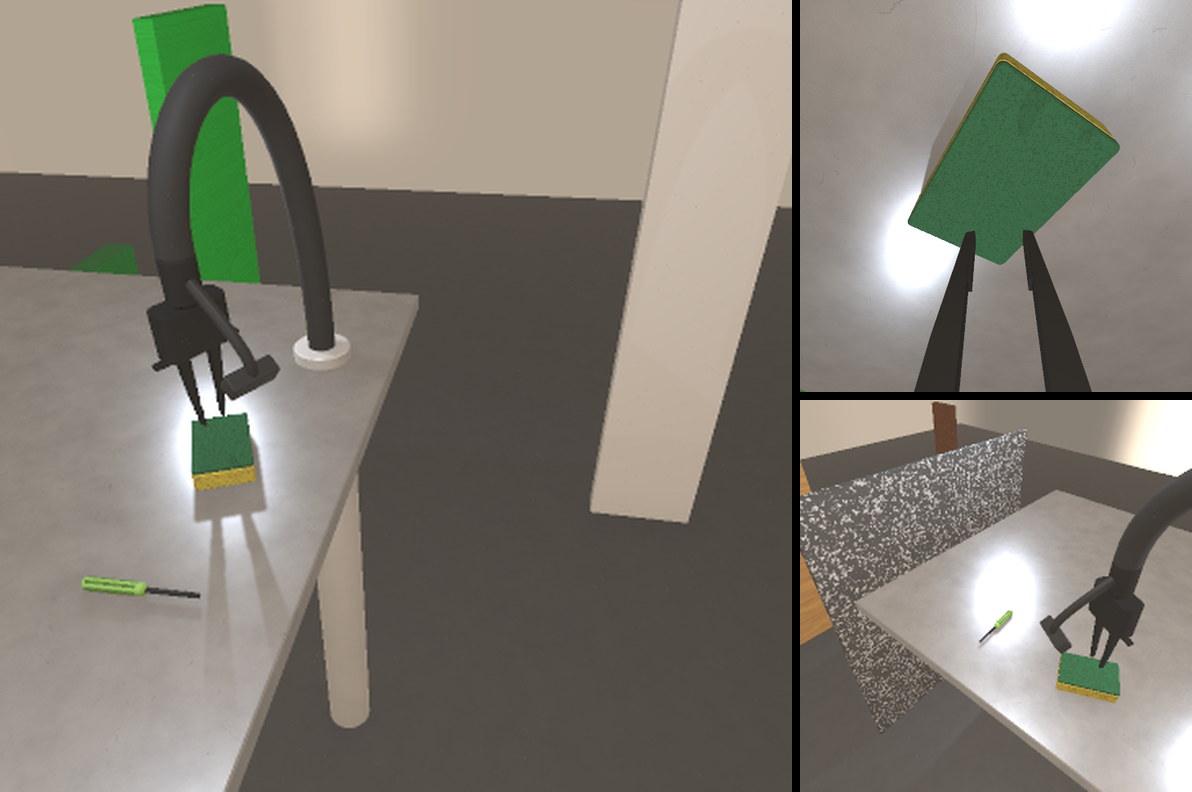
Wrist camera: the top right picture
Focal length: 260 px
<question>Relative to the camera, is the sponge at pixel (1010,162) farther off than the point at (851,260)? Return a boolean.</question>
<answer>False</answer>
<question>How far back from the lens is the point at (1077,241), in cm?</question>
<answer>21.2 cm from the camera.</answer>
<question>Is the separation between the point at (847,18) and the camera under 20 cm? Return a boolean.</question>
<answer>True</answer>
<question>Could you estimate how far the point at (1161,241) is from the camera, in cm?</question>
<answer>I'd estimate 20.7 cm.</answer>
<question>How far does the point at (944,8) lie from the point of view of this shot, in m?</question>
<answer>Roughly 0.124 m.</answer>
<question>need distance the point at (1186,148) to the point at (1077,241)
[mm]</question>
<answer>Estimated: 99 mm.</answer>
